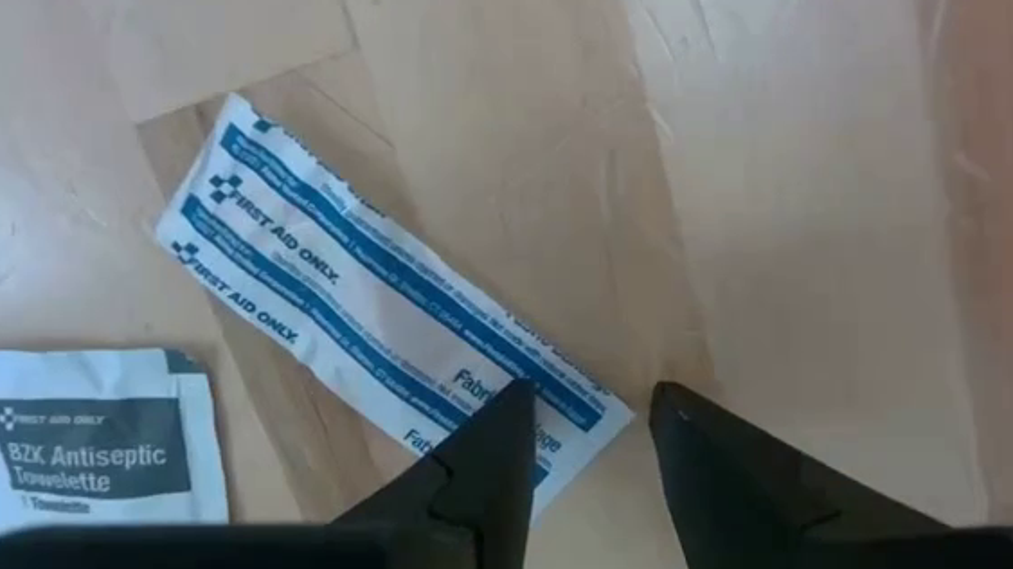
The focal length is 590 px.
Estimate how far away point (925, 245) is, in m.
0.095
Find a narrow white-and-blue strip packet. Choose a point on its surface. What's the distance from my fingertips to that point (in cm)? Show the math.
Where the fingertips would meet: at (598, 403), depth ≈ 10.9 cm
Narrow white-and-blue strip packet: at (411, 344), depth ≈ 10.3 cm
Forward = object depth − fingertip depth = 10.3 − 10.9 = -0.6 cm
Right of the fingertips ≈ -3.3 cm
Down from the fingertips ≈ -1.1 cm
Distance = √(forward² + right² + down²) = √((-0.6)² + (-3.3)² + (-1.1)²) = 3.5 cm
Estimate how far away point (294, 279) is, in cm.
10.1
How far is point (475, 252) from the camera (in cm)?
9.8
